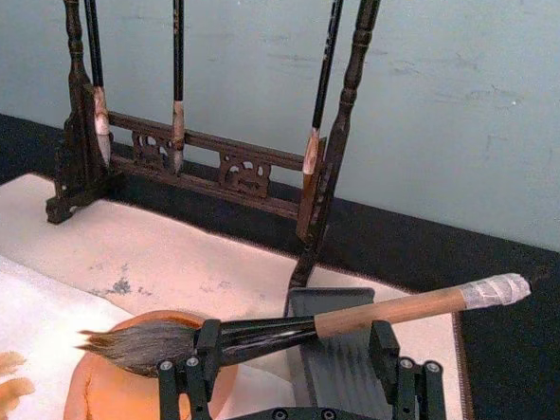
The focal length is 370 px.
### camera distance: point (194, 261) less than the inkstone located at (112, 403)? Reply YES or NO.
NO

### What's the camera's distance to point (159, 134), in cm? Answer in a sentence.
The estimated depth of point (159, 134) from the camera is 34.0 cm.

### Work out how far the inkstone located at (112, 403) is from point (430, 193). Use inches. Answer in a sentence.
distance from the inkstone located at (112, 403) to point (430, 193) is roughly 15.6 in

